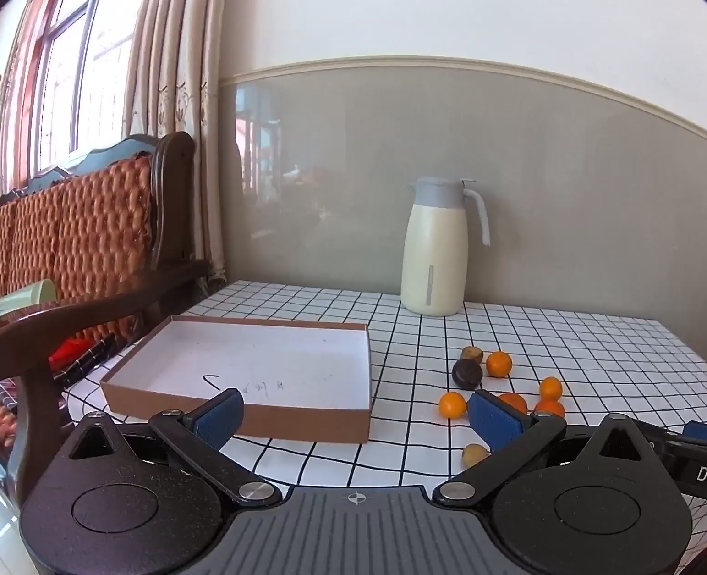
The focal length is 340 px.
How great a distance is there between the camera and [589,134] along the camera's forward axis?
24.21 inches

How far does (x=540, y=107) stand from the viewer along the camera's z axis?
24.86 inches

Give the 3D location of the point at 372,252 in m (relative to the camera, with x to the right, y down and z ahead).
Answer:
(0.046, -0.082, 0.814)

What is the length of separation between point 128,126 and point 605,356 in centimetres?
130.9

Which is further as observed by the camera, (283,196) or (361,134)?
(283,196)

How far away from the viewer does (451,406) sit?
0.369 meters

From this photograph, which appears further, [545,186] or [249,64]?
[249,64]

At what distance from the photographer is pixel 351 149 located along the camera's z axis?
761 millimetres

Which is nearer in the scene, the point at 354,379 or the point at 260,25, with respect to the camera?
the point at 354,379

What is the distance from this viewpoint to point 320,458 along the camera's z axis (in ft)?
1.017

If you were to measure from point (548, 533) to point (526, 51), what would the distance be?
3.015ft

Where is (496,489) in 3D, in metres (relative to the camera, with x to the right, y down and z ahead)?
(0.030, 0.042, 0.058)

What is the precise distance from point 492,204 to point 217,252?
2.300 ft

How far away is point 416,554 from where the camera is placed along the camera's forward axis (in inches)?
1.63

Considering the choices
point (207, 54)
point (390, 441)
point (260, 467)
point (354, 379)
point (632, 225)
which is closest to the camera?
point (260, 467)

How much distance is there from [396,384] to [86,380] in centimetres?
46.5

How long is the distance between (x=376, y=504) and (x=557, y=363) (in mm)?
552

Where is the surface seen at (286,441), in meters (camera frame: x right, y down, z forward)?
(-0.071, 0.161, 0.331)

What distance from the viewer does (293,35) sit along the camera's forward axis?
0.714m

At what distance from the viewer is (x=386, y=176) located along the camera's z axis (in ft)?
2.496

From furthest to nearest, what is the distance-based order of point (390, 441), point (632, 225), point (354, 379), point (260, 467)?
point (632, 225)
point (354, 379)
point (390, 441)
point (260, 467)

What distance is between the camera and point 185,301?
2.601 ft

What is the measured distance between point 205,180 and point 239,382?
60.2 cm
